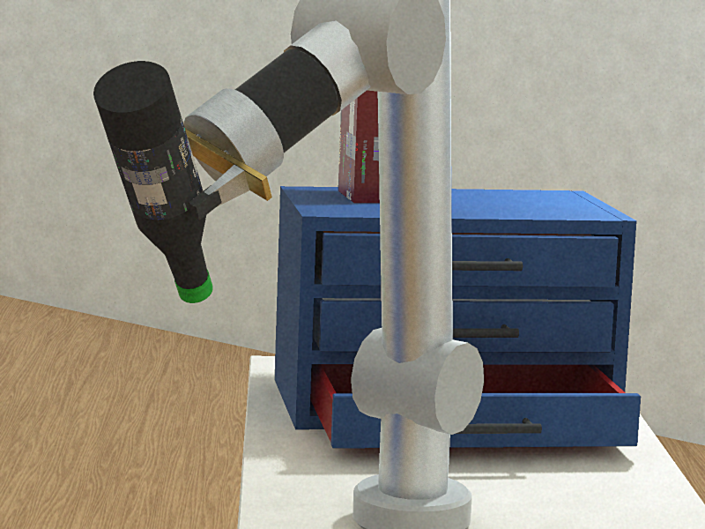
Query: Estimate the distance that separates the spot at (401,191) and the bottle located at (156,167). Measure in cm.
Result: About 39 centimetres apart.
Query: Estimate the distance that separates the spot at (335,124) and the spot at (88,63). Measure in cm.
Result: About 98 centimetres apart.
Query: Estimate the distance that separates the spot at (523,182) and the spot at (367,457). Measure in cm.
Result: About 289 centimetres apart.
